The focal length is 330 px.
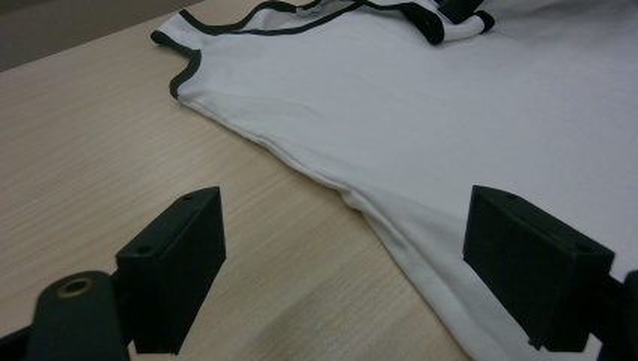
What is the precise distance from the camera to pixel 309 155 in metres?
0.180

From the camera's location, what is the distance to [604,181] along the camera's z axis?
0.467 ft

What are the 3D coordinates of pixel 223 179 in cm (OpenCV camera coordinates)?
(-5.2, 0.0, 17.9)

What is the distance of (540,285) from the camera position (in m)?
0.068

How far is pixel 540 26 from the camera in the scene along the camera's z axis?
0.248 meters

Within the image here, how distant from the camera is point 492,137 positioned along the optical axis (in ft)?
0.553

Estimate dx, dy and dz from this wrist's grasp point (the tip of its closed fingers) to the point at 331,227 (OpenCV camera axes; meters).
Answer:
(-0.004, 0.015, 0.034)

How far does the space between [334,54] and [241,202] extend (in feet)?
0.512

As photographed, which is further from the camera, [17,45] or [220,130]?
[17,45]

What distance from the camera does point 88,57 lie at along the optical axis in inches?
13.76

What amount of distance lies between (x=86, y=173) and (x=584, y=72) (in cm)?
31.2

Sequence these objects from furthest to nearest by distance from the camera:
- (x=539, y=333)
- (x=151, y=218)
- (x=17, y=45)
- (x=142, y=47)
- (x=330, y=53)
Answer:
(x=17, y=45) > (x=142, y=47) > (x=330, y=53) > (x=151, y=218) > (x=539, y=333)

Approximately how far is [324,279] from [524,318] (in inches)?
2.85

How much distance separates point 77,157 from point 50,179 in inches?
0.85

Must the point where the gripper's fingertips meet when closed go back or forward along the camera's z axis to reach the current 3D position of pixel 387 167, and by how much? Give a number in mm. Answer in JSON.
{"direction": "forward", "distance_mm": 52}

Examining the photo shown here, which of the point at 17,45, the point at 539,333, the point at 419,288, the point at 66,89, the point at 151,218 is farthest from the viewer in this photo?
the point at 17,45

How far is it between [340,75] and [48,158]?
0.684 ft

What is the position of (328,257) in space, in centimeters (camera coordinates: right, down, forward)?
(0.5, 3.3, 13.7)

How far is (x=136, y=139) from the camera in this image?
0.220 metres

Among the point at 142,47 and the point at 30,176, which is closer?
the point at 30,176

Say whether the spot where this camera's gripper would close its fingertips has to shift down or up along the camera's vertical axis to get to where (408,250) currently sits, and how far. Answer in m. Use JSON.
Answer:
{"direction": "down", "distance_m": 0.022}

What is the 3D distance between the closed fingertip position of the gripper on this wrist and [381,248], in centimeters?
3.6

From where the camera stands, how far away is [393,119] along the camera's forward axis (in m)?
0.190

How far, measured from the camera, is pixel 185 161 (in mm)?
195

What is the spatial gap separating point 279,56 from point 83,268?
0.207 metres

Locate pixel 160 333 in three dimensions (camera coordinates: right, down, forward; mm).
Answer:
(-33, 32, 68)

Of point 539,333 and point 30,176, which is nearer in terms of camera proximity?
point 539,333
